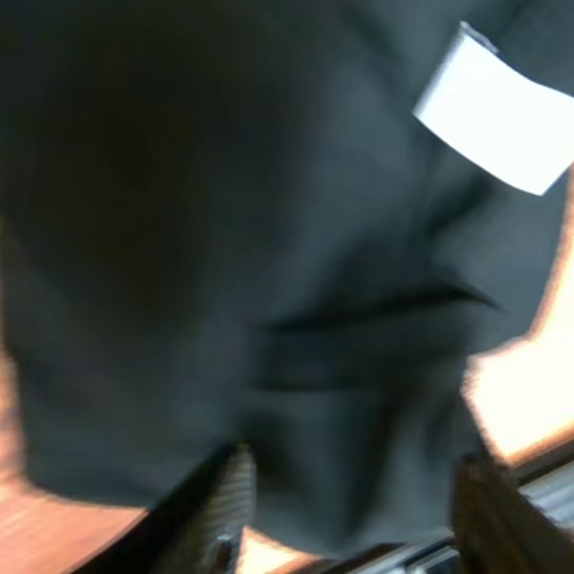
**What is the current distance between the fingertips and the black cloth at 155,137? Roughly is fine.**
124 mm

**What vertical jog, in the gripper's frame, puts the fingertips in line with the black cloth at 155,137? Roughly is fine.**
up 43 mm

